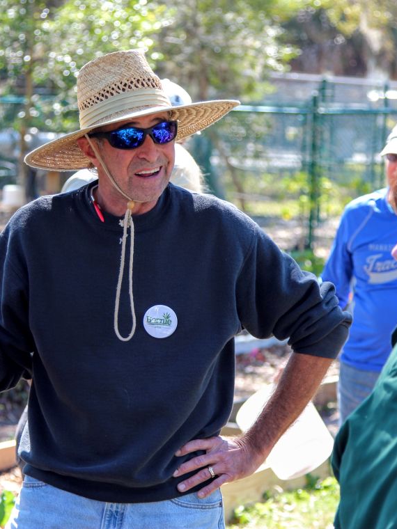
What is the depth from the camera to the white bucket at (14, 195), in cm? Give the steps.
Edges: (2, 195), (24, 195)
True size across the line of sight ~ 22.4 cm
Size in pixels = 24 - 2 = 22 px
Focal length ~ 920 px
Distance = focal length * true size / size in pixels = 920 * 22.4 / 22 = 936.7 cm
